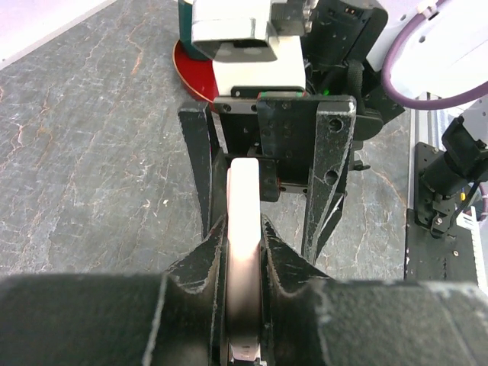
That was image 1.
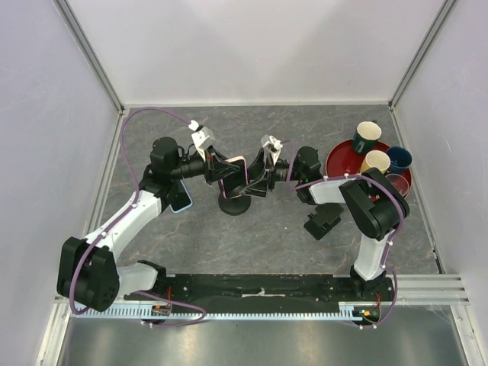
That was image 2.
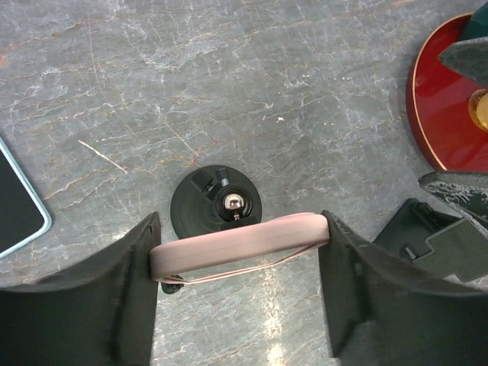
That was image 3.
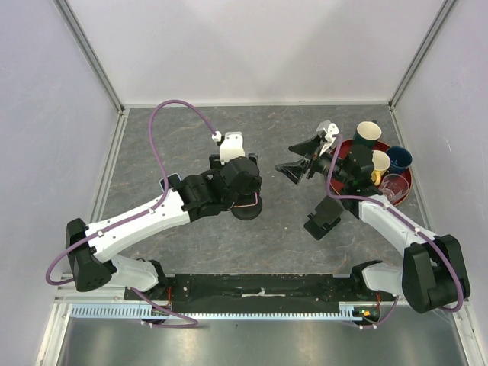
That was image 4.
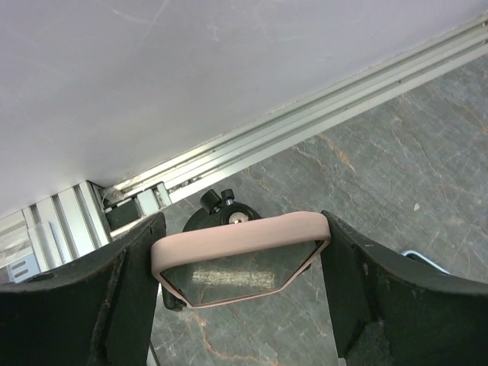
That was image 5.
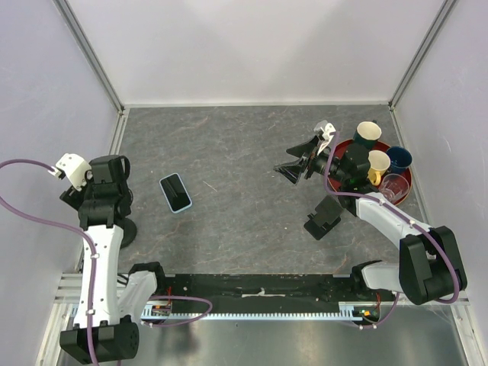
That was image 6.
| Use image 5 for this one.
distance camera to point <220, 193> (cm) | 39 |
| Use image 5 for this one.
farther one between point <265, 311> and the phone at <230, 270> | point <265, 311> |
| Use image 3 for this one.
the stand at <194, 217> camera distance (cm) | 36 |
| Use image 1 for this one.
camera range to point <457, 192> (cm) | 53 |
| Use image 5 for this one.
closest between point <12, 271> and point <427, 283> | point <427, 283> |
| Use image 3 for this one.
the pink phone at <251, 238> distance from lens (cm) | 11 |
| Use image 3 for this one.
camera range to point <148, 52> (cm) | 39 |
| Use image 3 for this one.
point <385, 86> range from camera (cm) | 44 |
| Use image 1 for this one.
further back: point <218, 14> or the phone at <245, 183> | point <218, 14> |
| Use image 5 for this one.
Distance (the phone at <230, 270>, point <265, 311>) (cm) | 25 |
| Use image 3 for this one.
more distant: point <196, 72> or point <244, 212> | point <196, 72> |
